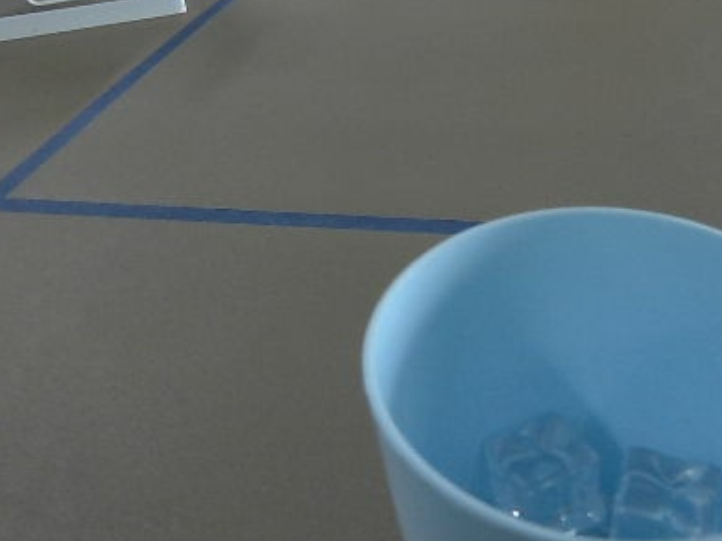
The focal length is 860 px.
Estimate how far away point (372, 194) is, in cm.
34.6
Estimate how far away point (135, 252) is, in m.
0.315
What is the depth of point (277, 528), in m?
0.208
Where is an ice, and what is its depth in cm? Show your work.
Position in the image: (541, 464)
Edges: (490, 485), (598, 471)
Apparent span = sqrt((598 - 490)^2 + (485 - 471)^2) = 109 px
Physical span: about 2.2 cm
Distance from the camera = focal length * physical span / apparent span = 860 * 2.2 / 109 = 17.4 cm
